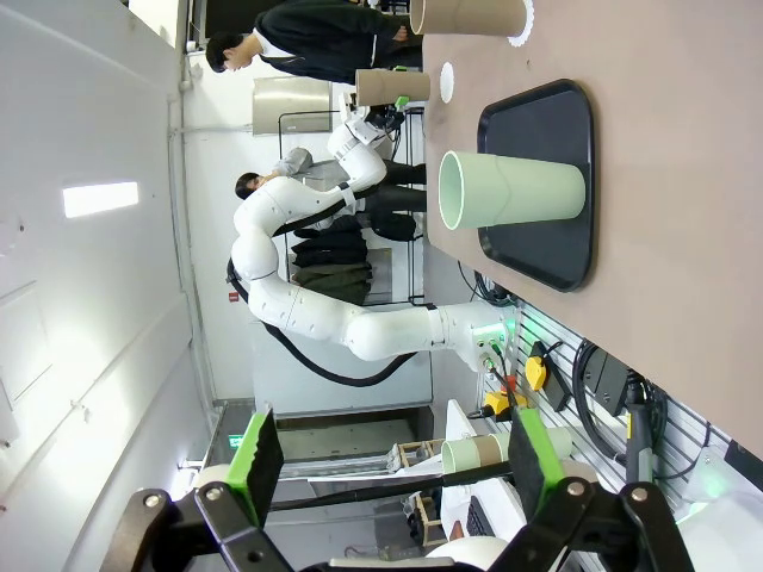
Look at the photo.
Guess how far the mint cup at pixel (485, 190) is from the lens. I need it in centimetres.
About 42.7 cm.
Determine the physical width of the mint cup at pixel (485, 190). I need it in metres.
About 0.073 m.
